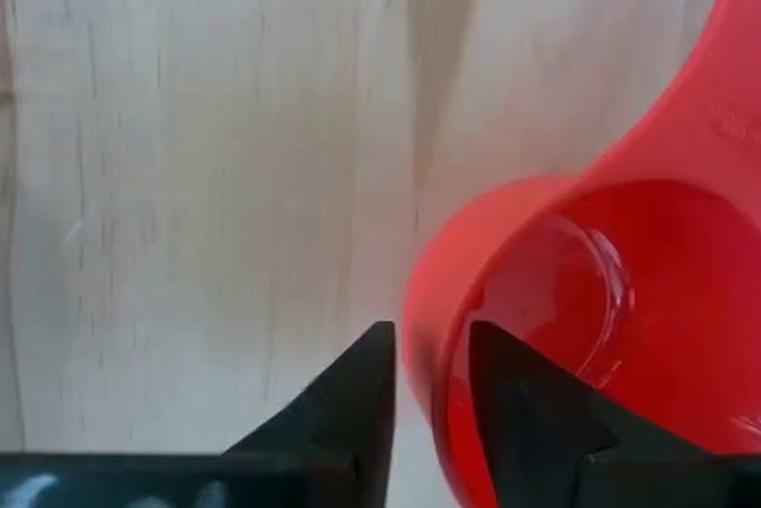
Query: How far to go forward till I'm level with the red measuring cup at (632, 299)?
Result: The red measuring cup at (632, 299): 2.6 centimetres.
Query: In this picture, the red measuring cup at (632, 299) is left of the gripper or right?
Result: That's right.
